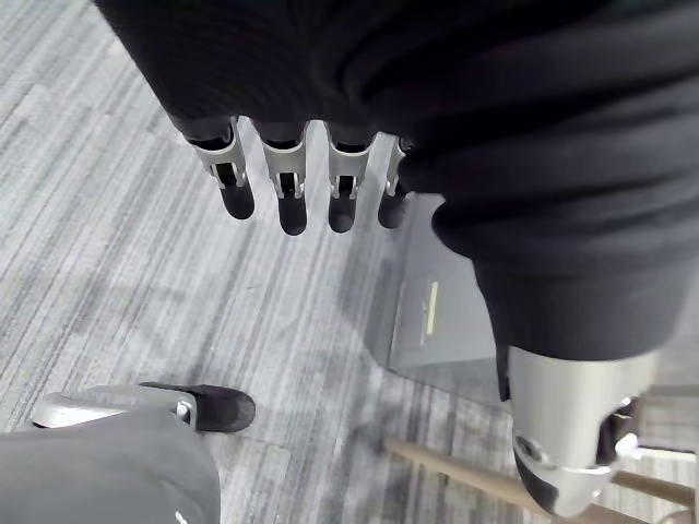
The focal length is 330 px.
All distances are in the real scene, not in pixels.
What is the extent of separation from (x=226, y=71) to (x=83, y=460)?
8.22 inches

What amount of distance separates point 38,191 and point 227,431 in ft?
1.62

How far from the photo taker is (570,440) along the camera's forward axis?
76 mm

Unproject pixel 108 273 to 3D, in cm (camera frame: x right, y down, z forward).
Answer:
(-40.0, 0.1, 53.2)

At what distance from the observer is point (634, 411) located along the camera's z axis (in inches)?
2.72

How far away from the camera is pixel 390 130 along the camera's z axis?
2.58 inches

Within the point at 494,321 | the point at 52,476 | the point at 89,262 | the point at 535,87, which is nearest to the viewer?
the point at 535,87

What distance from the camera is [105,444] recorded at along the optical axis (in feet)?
0.64

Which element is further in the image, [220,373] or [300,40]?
[220,373]

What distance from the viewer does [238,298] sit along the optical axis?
1.914 feet

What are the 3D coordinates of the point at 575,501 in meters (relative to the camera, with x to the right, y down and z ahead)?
(0.065, 0.069, 0.099)

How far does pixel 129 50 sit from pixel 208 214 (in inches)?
23.05

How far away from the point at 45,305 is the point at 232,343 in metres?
0.27

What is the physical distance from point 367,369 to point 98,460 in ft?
1.56

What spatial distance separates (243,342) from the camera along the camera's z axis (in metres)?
0.57

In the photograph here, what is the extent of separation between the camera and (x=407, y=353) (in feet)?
2.03

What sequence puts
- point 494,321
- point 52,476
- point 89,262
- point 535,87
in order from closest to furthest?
point 535,87
point 494,321
point 52,476
point 89,262

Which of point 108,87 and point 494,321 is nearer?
point 494,321

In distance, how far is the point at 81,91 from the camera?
23.82 inches

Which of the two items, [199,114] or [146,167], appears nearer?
[199,114]

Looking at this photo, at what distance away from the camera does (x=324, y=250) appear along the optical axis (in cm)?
65.6

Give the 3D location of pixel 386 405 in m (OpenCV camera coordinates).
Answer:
(0.052, 0.246, 0.614)

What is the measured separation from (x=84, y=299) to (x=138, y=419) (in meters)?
0.38
